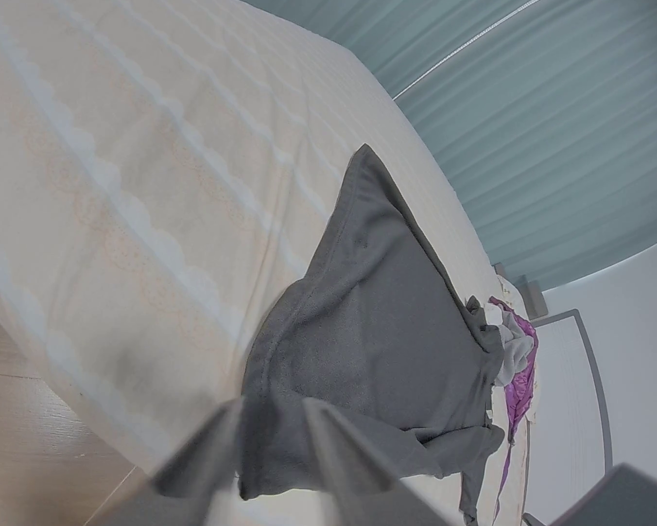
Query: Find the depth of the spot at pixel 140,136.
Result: around 12.3 cm
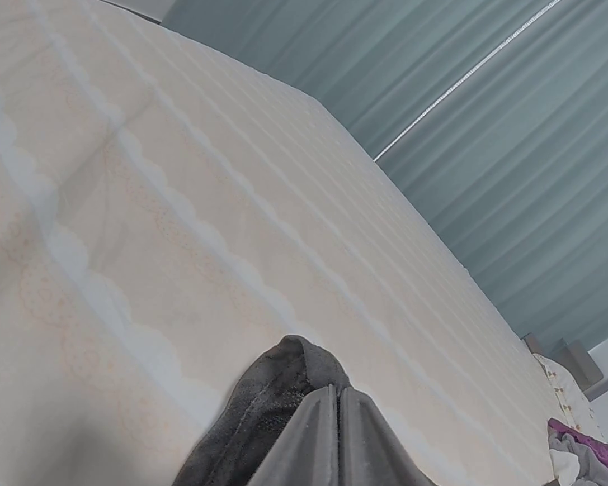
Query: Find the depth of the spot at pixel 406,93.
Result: around 121.7 cm
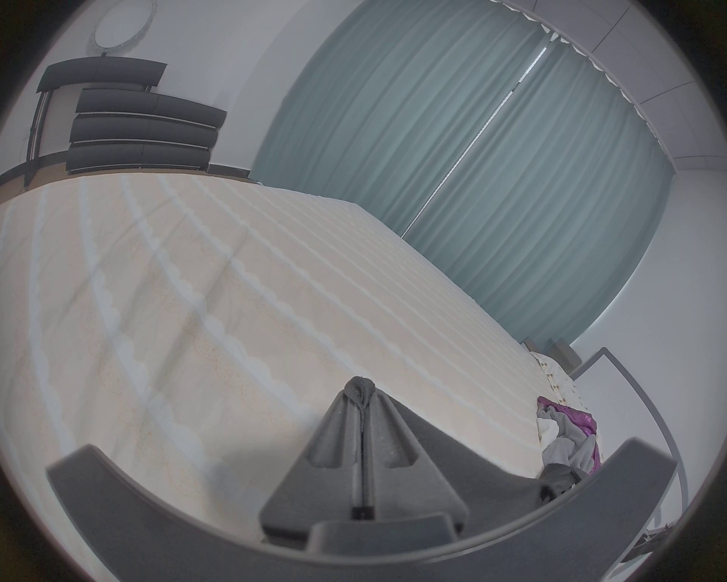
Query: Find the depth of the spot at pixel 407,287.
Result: around 51.1 cm
